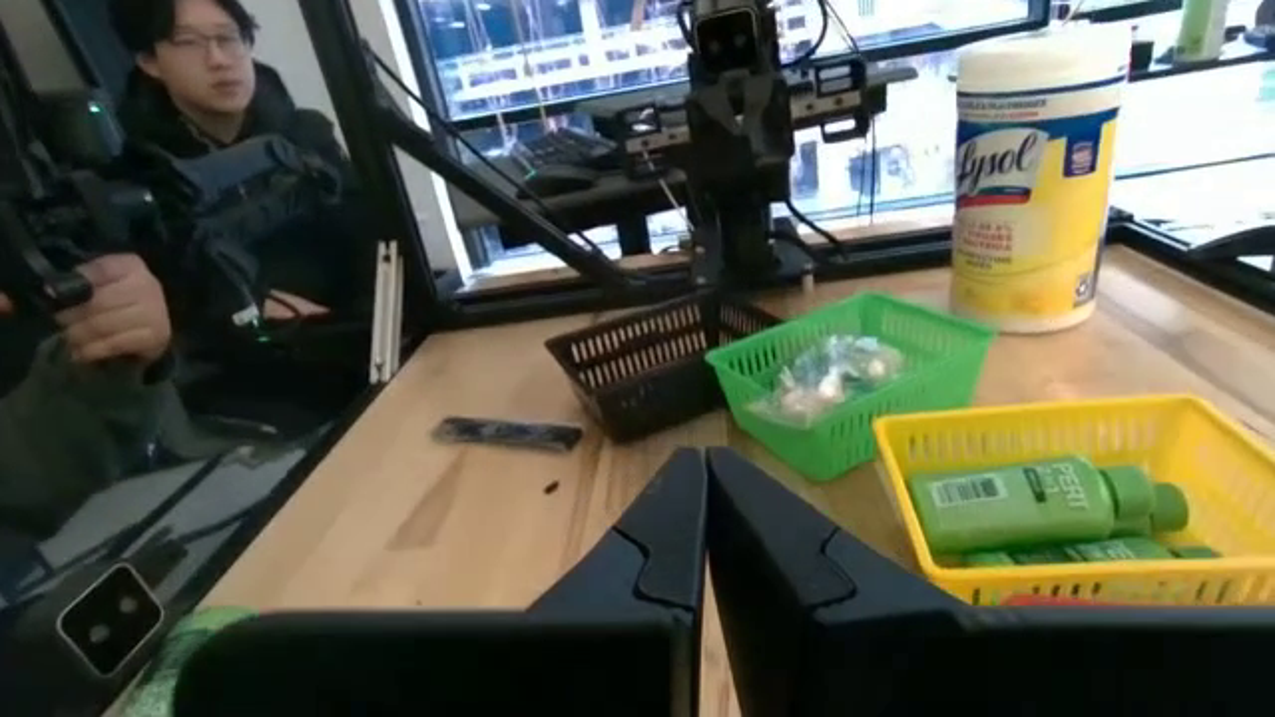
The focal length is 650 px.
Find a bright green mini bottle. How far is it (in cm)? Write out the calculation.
Position in the image: (1056, 500)
Opposite edges: (1044, 461), (1052, 542)
Size in pixels = √((1052 - 1044)² + (542 - 461)²) = 81 px
Real size ≈ 3.5 cm
Depth = focal length · real size / size in pixels = 650 · 3.5 / 81 = 28.1 cm
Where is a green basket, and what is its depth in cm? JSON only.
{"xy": [937, 377], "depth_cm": 37.5}
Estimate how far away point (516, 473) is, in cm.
44.2
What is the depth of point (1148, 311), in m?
0.502
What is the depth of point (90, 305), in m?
0.535
